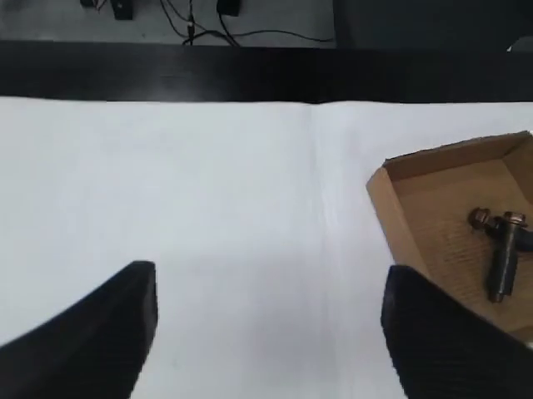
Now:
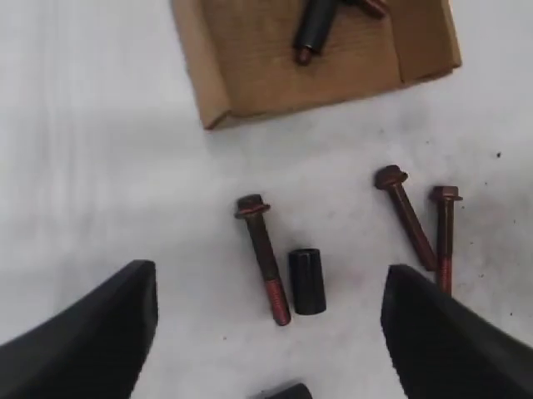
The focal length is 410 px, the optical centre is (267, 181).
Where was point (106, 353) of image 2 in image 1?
on the gripper
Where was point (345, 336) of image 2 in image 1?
out of view
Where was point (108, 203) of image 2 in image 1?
out of view
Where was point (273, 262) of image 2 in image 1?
out of view
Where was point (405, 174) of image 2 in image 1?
out of view
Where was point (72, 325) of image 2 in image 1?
on the gripper
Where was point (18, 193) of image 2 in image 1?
out of view
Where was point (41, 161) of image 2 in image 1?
out of view
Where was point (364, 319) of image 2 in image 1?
out of view
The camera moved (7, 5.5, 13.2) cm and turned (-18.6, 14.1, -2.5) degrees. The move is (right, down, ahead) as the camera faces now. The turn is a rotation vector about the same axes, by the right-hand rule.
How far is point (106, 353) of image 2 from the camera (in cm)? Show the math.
Match in image 1: it moves with the camera, so can't triangulate
Depth ≈ 8.6 cm
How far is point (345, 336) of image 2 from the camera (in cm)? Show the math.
Match in image 1: out of view, so can't triangulate
Depth ≈ 24.2 cm
